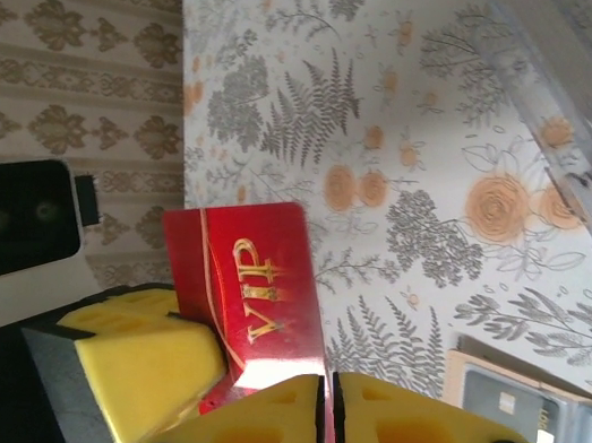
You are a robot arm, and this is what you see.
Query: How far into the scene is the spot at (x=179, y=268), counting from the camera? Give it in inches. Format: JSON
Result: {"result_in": 5.3}
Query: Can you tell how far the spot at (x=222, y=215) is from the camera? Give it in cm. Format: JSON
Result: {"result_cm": 11.7}
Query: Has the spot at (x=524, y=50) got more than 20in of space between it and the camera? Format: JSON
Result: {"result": false}
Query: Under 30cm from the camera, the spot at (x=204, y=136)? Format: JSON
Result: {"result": false}
